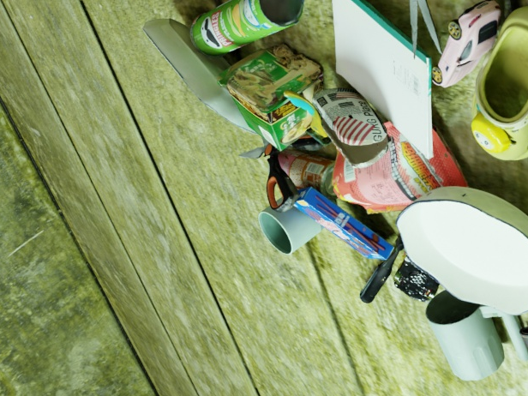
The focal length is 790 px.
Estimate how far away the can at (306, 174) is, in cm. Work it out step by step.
Edges: (270, 162), (332, 179)
Real size ≈ 10.0 cm
Size in pixels = √((332 - 270)² + (179 - 162)²) = 64 px
Depth = focal length · real size / size in pixels = 790 · 10.0 / 64 = 123.4 cm
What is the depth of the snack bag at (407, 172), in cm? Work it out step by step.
Edges: (331, 182), (466, 182)
Real size ≈ 17.7 cm
Size in pixels = 466 - 331 = 135 px
Depth = focal length · real size / size in pixels = 790 · 17.7 / 135 = 103.6 cm
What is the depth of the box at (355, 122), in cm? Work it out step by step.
Edges: (325, 88), (376, 161)
Real size ≈ 11.3 cm
Size in pixels = √((376 - 325)² + (161 - 88)²) = 89 px
Depth = focal length · real size / size in pixels = 790 · 11.3 / 89 = 100.3 cm
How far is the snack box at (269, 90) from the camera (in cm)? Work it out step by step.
Edges: (248, 55), (302, 136)
Real size ≈ 13.9 cm
Size in pixels = √((302 - 248)² + (136 - 55)²) = 97 px
Depth = focal length · real size / size in pixels = 790 · 13.9 / 97 = 113.2 cm
